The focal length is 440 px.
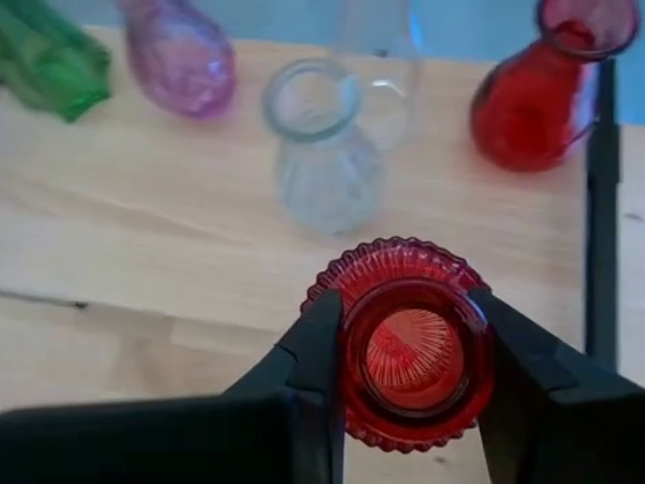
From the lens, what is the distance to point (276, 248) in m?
0.269

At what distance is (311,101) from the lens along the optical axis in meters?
0.252

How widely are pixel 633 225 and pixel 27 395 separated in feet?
1.599

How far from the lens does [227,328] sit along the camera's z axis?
26.1 cm

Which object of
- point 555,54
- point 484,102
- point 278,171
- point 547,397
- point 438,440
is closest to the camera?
point 547,397

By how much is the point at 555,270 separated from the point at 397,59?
6.70 inches

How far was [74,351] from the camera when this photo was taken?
26.8 cm

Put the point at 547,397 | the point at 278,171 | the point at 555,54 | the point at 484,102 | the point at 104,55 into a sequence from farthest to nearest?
1. the point at 104,55
2. the point at 278,171
3. the point at 484,102
4. the point at 555,54
5. the point at 547,397

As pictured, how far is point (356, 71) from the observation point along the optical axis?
29.0 centimetres

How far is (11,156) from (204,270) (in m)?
0.159

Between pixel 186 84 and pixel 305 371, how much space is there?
9.12 inches

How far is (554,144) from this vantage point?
23.7 cm

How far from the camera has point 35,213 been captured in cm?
29.3

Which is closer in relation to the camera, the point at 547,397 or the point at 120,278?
the point at 547,397

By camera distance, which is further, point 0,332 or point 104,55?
point 104,55

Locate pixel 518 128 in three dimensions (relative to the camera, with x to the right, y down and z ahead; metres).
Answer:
(0.109, -0.063, 0.234)

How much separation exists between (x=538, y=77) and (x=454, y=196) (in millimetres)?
82

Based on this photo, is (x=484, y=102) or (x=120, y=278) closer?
(x=484, y=102)

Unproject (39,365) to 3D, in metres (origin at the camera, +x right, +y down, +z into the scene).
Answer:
(-0.166, 0.072, 0.268)

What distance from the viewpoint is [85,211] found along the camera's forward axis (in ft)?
0.950

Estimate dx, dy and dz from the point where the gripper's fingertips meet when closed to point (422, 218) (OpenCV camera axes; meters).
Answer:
(0.042, -0.032, 0.154)

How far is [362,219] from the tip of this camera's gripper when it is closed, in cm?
15.8

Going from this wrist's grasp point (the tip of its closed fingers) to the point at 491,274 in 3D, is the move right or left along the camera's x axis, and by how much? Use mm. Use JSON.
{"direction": "right", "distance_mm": 80}

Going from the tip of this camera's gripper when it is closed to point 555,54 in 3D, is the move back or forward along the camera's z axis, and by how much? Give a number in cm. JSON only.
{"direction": "forward", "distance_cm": 8.4}

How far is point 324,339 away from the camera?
0.080 m

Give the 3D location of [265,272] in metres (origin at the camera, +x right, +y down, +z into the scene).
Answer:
(-0.034, 0.018, 0.266)
